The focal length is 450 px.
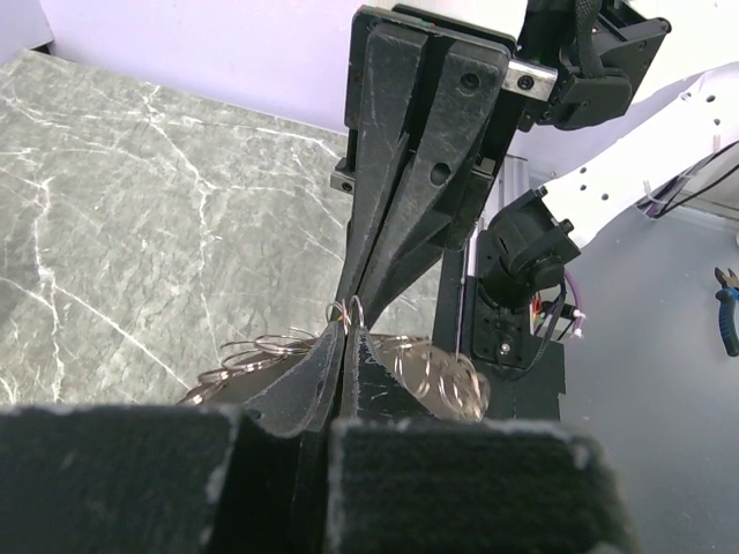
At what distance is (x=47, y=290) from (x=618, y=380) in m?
0.646

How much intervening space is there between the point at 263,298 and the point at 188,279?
0.287 feet

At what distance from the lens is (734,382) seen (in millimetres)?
555

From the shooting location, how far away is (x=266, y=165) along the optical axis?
0.641 metres

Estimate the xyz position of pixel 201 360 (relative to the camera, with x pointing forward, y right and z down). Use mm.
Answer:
(460, -170, 82)

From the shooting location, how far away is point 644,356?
55.5cm

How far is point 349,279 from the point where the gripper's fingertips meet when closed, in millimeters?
32

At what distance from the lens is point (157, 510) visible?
0.097 ft

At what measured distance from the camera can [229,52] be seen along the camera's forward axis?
69.2cm

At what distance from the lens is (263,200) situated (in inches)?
23.70

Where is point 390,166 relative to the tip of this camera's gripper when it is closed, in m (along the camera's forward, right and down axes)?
(0.024, 0.015, -0.061)

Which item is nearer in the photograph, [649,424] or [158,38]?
[649,424]

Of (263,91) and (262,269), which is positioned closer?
(262,269)

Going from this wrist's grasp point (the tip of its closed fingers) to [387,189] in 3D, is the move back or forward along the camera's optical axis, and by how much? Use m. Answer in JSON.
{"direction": "forward", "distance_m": 0.025}

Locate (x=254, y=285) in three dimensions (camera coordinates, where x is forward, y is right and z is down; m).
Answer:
(0.522, -0.131, 0.007)

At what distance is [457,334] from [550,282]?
122 mm

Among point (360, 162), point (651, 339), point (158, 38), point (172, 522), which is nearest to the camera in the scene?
point (172, 522)

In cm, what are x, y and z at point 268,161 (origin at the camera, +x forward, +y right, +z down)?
(64.7, -14.3, -17.0)

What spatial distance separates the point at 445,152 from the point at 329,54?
0.580m

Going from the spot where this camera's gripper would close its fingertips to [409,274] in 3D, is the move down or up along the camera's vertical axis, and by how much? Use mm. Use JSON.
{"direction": "up", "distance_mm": 20}

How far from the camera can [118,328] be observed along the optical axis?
464mm

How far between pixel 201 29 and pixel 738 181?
2.948ft

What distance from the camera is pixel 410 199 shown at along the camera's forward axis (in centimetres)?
17.3

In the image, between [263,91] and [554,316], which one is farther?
[263,91]

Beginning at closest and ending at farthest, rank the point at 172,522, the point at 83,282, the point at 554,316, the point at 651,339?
the point at 172,522
the point at 83,282
the point at 554,316
the point at 651,339

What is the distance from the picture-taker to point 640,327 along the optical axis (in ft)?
1.908

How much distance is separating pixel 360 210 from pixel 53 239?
48.9 centimetres
